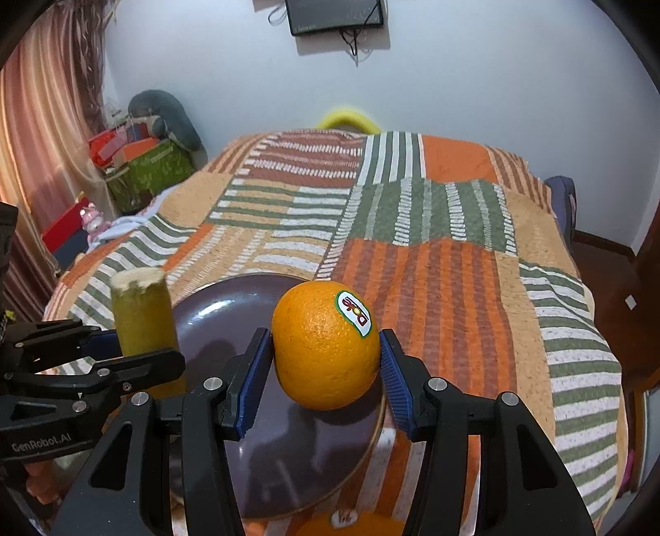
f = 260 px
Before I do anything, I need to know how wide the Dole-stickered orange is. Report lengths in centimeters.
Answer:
Approximately 4.6 centimeters.
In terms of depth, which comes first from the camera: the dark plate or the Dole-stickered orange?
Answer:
The Dole-stickered orange.
